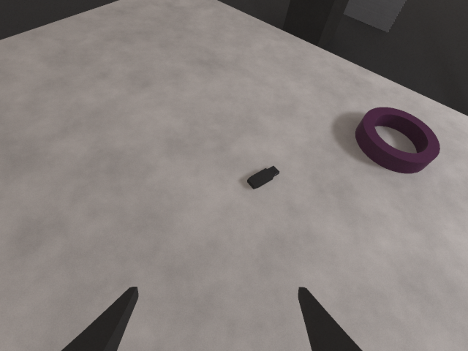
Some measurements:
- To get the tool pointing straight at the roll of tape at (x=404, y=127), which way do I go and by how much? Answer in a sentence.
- Getting the TCP in line with the roll of tape takes 0.265m to the right and 0.014m up.
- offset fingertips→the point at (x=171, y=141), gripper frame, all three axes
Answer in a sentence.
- From the current fingertip position, the point at (x=171, y=141) is reached by moving 0.075m to the left, 0.009m up and 0.255m forward.
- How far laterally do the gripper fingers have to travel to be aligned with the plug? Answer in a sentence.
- The sideways correction needed to align the end effector with the plug is 0.041m to the right.
